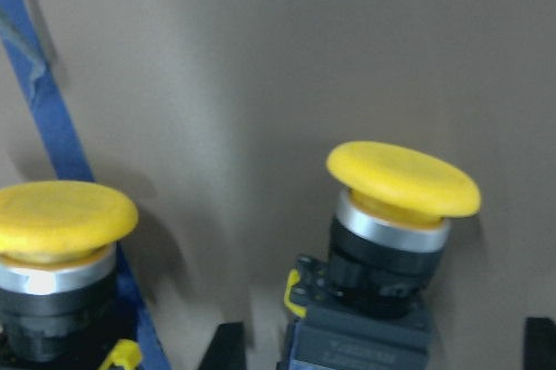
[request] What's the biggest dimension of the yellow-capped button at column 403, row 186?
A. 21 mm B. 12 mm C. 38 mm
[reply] C.
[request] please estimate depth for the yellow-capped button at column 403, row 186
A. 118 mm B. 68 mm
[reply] A.
